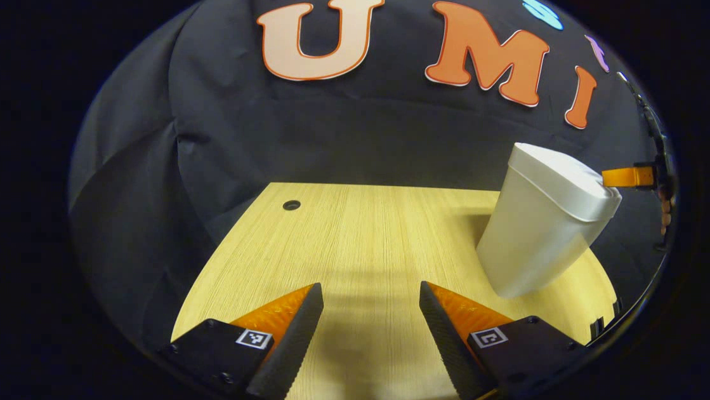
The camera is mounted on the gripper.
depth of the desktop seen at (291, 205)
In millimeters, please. 471 millimeters
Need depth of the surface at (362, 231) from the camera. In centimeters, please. 39.0 centimeters
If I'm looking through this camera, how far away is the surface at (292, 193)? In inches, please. 20.4 inches
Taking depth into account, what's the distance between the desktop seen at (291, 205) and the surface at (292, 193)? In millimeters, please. 60 millimeters
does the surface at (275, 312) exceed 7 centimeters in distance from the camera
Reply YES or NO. YES
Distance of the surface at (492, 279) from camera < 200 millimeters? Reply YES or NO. NO
